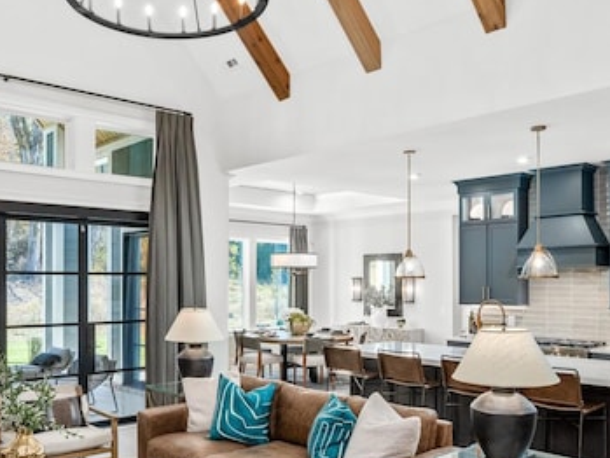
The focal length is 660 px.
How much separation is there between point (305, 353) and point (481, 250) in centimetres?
258

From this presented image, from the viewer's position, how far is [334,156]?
6.89 metres

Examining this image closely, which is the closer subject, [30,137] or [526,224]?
[30,137]

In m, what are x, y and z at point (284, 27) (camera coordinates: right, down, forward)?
(-0.21, -1.92, 6.44)

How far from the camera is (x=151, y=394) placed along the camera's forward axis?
251 inches

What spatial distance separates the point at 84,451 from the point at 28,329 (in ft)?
6.16

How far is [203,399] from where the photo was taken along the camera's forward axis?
15.8ft

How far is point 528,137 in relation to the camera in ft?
19.8

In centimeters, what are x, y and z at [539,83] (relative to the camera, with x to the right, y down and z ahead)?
(167, -104, 488)

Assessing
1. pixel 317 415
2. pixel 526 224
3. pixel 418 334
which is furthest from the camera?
pixel 418 334

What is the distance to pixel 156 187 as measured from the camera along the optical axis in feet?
22.9

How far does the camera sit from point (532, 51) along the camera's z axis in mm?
4925

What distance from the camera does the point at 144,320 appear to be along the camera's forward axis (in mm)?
6992

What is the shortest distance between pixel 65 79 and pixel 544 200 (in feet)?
17.4

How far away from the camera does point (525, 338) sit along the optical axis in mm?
3244

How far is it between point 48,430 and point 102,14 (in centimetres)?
424

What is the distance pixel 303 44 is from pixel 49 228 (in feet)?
9.94

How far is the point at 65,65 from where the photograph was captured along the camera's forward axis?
254 inches

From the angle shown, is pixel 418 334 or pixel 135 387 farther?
pixel 418 334

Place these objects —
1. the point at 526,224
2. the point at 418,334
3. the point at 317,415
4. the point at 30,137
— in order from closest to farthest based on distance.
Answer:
the point at 317,415 → the point at 30,137 → the point at 526,224 → the point at 418,334

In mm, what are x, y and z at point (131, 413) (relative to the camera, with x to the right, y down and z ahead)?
(-1827, 1947, 6852)

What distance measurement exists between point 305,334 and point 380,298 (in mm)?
3274
